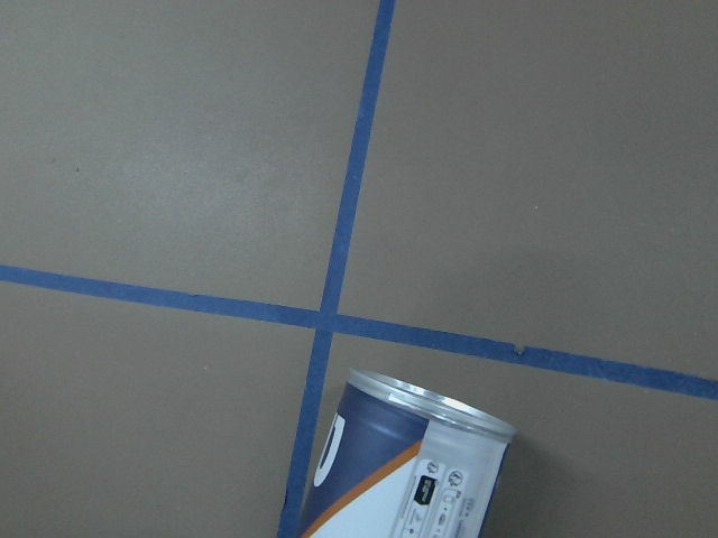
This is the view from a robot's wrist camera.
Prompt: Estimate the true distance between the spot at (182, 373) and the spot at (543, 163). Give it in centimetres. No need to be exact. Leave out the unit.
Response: 23

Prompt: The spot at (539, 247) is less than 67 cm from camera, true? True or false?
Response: True.

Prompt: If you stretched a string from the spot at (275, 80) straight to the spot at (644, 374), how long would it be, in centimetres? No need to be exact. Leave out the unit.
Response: 27

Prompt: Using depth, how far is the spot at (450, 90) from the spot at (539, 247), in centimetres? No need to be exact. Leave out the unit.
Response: 11

